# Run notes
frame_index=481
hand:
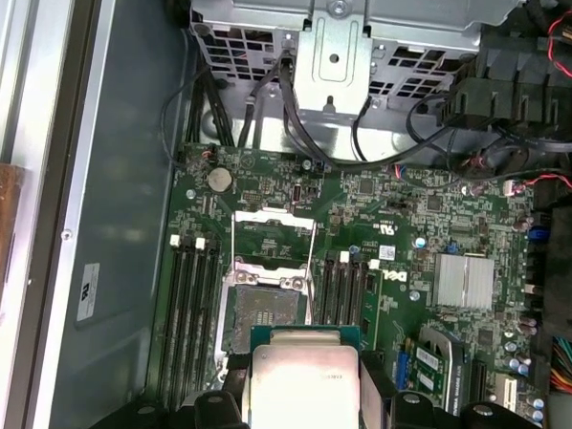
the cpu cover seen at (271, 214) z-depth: 26.7 centimeters
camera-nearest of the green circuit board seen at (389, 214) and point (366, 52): Point (366, 52)
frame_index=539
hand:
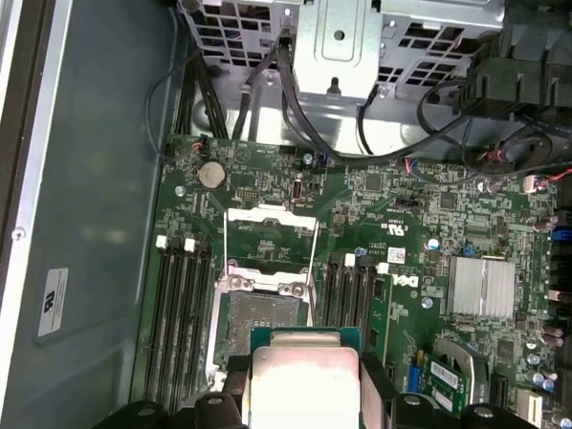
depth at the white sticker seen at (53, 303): 17.2 centimeters
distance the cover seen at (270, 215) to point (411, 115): 14.3 centimeters
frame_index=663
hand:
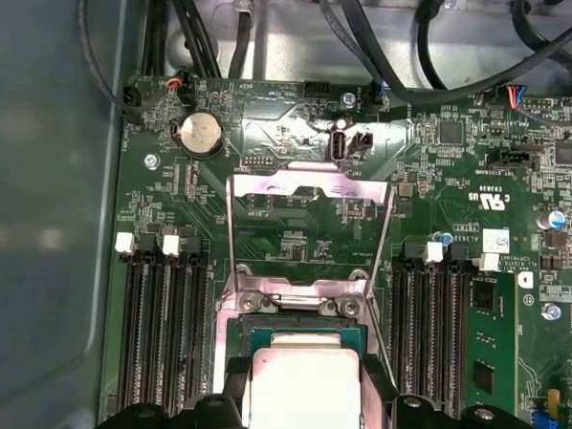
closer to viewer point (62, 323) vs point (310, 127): Point (62, 323)
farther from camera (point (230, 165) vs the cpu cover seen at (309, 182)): Point (230, 165)
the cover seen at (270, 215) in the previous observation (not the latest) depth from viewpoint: 28.8 centimeters
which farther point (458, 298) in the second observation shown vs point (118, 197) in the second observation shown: Point (458, 298) in the second observation shown
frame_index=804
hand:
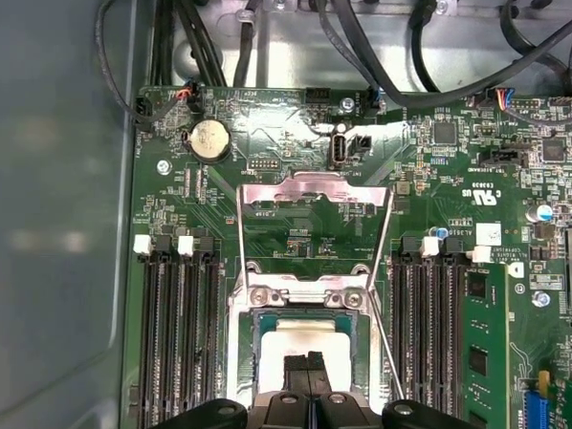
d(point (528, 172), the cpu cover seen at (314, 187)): 12.7 centimeters
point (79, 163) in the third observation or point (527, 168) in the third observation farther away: Point (527, 168) in the third observation
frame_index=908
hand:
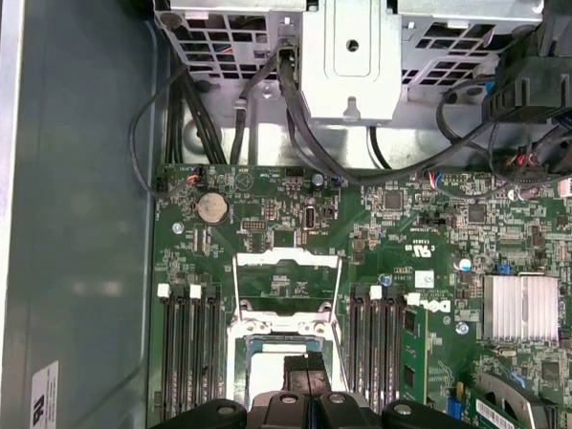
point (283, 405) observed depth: 10.4 centimeters
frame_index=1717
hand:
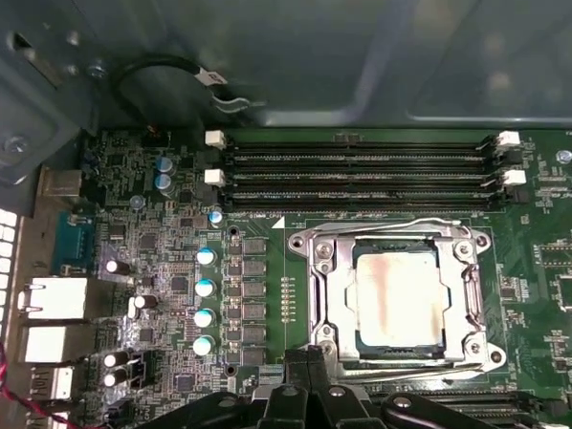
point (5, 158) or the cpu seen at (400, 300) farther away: The cpu seen at (400, 300)
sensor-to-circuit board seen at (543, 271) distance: 19.1 centimeters
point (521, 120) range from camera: 20.3 centimeters
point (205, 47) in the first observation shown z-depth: 28.5 centimeters
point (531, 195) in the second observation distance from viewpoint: 29.1 centimeters
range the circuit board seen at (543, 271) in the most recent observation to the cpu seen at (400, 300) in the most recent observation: 7.9 centimeters
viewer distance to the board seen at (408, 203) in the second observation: 28.5 centimeters
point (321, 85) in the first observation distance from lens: 24.4 centimeters
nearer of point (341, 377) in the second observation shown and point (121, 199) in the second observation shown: Point (341, 377) in the second observation shown
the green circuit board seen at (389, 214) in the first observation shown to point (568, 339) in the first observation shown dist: 15.2 centimeters
